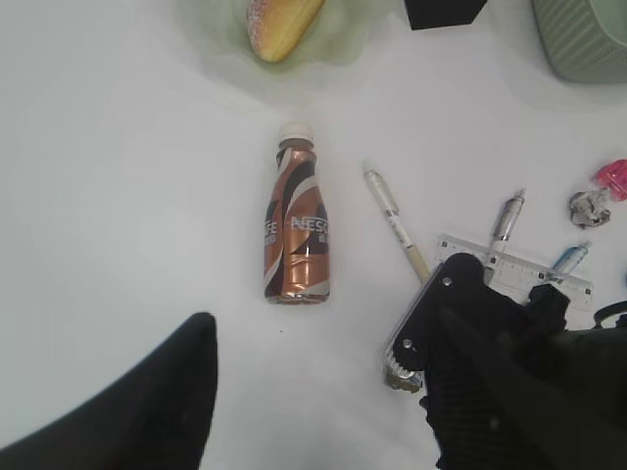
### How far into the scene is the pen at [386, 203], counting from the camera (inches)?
18 in

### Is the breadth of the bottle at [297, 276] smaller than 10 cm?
yes

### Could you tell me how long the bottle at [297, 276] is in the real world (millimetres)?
164 mm

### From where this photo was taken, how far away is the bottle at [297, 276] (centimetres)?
39 cm

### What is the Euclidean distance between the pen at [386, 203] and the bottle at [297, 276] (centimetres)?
13 cm

